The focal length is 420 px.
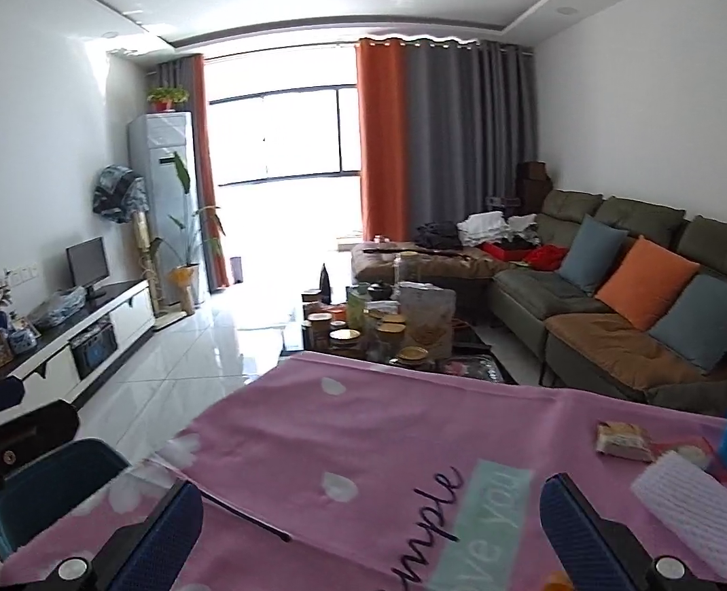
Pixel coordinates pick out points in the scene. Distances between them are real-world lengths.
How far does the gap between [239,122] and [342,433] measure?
425.8 centimetres

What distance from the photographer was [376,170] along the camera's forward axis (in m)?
3.628

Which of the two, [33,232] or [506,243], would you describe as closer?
[33,232]

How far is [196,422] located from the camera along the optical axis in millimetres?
385

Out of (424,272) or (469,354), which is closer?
(469,354)

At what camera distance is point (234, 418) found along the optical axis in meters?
0.392

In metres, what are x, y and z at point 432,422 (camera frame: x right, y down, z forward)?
(0.065, 0.119, 0.377)

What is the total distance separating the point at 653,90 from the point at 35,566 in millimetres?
2931

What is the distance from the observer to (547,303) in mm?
1759

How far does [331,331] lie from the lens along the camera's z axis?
4.055 feet

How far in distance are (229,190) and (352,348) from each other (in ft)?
11.503

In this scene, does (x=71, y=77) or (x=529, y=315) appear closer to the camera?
(x=529, y=315)

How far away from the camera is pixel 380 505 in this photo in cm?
27.5

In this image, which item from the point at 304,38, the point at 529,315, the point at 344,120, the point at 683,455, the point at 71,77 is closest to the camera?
the point at 683,455

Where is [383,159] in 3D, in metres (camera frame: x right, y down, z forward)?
(0.172, -1.222, 3.589)

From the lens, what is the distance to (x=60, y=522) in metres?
0.237

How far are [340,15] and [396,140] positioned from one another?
1.243 metres

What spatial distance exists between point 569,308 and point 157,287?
114.98 inches

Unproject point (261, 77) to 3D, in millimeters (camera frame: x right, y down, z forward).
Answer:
(-1003, -2220, 3698)

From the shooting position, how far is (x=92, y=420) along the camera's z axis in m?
1.698

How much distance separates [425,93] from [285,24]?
1.357 metres

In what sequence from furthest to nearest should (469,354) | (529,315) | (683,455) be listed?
1. (529,315)
2. (469,354)
3. (683,455)

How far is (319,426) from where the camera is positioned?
377mm
